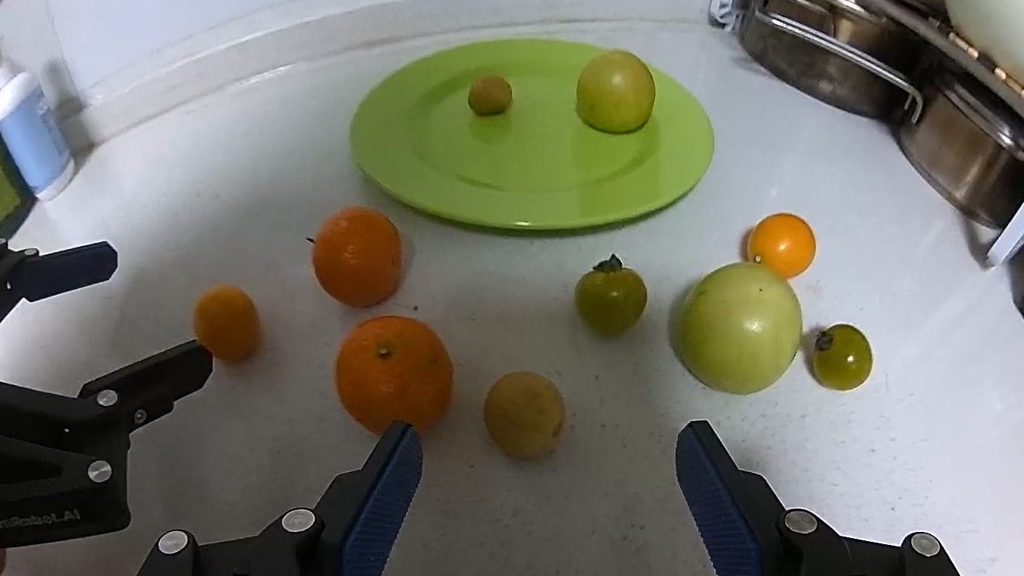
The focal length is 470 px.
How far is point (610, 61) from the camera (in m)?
0.255
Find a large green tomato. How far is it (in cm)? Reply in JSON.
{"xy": [742, 321], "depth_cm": 15.5}
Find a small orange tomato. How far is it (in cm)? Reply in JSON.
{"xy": [780, 242], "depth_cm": 20.1}
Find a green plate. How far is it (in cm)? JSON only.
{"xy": [532, 167], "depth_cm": 25.4}
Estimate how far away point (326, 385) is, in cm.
17.2
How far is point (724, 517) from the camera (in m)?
0.081
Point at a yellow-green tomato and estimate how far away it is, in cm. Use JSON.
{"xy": [611, 294], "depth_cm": 17.8}
